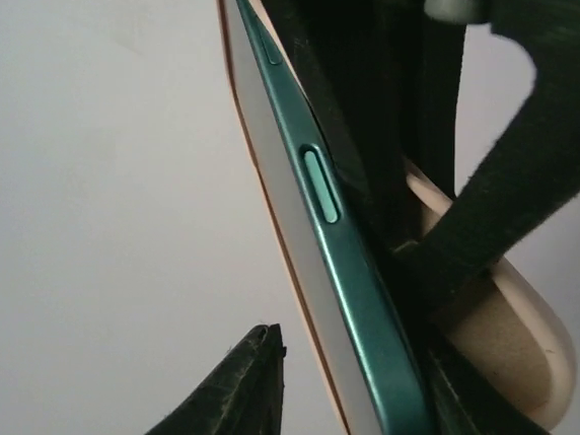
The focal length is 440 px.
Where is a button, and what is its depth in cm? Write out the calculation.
Location: (308, 156)
Opposite edges: (308, 150), (333, 223)
Size in pixels = √((333 - 308)² + (223 - 150)²) = 77 px
Actual size ≈ 1.5 cm
Distance from the camera = focal length × actual size / size in pixels = 440 × 1.5 / 77 = 8.6 cm
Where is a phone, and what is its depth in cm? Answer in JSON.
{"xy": [365, 359], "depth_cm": 7.4}
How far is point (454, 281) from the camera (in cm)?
7.0
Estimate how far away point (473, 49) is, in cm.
38.8
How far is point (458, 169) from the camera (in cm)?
38.9
